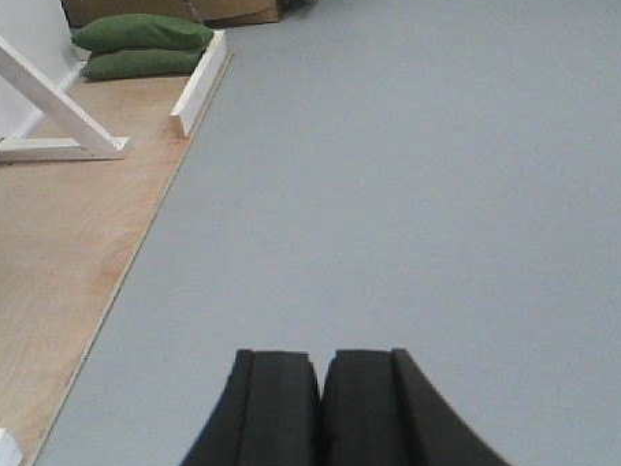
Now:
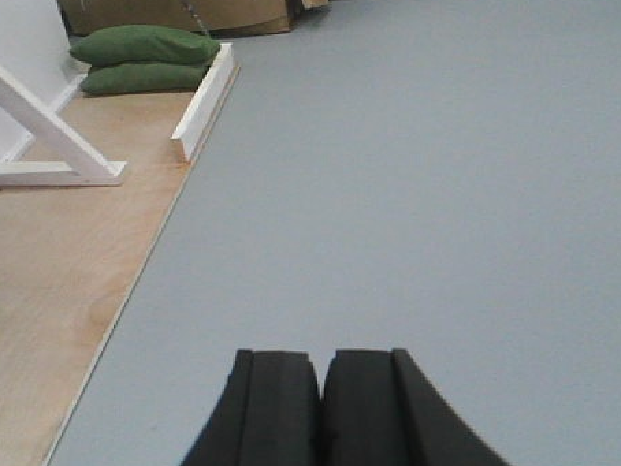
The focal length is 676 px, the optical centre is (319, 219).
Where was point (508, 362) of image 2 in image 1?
[478, 298]
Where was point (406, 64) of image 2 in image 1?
[389, 49]
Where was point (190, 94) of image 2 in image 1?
[186, 78]
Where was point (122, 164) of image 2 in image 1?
[125, 139]
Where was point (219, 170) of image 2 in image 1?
[215, 144]
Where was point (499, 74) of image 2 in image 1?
[475, 56]
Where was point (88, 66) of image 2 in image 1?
[88, 53]
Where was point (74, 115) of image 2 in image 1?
[78, 97]
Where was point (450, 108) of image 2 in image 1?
[429, 87]
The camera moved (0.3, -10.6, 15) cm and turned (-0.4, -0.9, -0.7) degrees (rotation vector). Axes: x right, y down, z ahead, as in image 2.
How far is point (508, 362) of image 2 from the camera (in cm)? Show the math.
Match in image 1: (478, 298)
Lens distortion: small
Corrected for the turn = (478, 298) rotated by (0.4, 0.9, 0.7) degrees = (488, 296)
Disparity in y = 296 - 362 = -66 px
Pixels from centre = 296 - 219 = 77 px
Depth = (focal length · move down - pixels from centre · move ahead) / disparity = (676 · (-10.6) - 77 · 15) / (-66) = (-7165.6 - 1155) / (-66) = -8320.6 / (-66) = 126.1 cm
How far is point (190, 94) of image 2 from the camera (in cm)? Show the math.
Match in image 1: (186, 78)
Lens distortion: small
Corrected for the turn = (186, 78) rotated by (0.4, 0.9, 0.7) degrees = (199, 72)
Disparity in y = 72 - 94 = -22 px
Pixels from centre = 72 - 219 = -147 px
Depth = (focal length · move down - pixels from centre · move ahead) / disparity = (676 · (-10.6) - (-147) · 15) / (-22) = (-7165.6 - (-2205)) / (-22) = -4960.6 / (-22) = 225.5 cm
